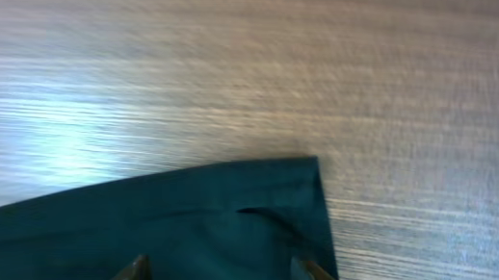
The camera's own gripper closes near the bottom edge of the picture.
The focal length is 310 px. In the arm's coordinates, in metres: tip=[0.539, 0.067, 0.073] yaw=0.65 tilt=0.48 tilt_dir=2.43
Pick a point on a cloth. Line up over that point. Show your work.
Cloth: at (219, 219)
Going straight down, the gripper lands at: (243, 226)
Error right in the image ≈ -0.013 m
Error up in the image ≈ 0.002 m
Image right, in the arm's axes = (cos(yaw), sin(yaw)) = (cos(0.65), sin(0.65)) = (0.796, 0.605)
Image up, in the arm's axes = (-sin(yaw), cos(yaw)) = (-0.605, 0.796)
Move = error right × image right + error up × image up = -0.013 × (0.796, 0.605) + 0.002 × (-0.605, 0.796) = (-0.012, -0.006) m
New position = tip + move = (0.539, 0.067) + (-0.012, -0.006) = (0.527, 0.061) m
Distance to move = √((-0.012)² + (-0.006)²) = 0.013 m
Lined up already (within 0.02 m)? 0.013 < 0.02, so yes
